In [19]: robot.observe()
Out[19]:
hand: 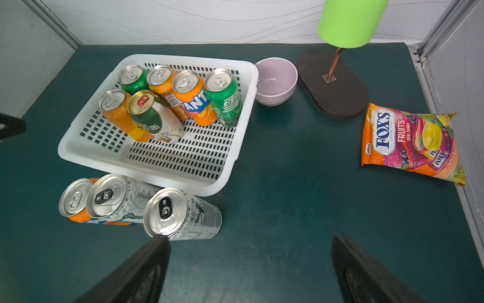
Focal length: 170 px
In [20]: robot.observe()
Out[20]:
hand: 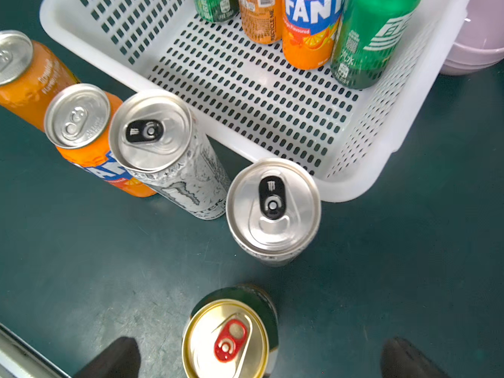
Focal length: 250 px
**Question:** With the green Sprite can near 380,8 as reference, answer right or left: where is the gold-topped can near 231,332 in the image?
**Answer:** left

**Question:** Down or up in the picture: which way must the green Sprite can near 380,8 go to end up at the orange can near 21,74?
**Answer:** down

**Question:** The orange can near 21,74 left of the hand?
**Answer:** yep

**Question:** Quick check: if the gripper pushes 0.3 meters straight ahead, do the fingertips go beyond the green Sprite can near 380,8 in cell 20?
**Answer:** yep

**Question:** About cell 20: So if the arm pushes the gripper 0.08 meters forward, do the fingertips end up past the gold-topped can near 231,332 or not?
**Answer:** yep

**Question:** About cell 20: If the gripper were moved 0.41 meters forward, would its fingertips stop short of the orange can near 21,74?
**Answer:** nope

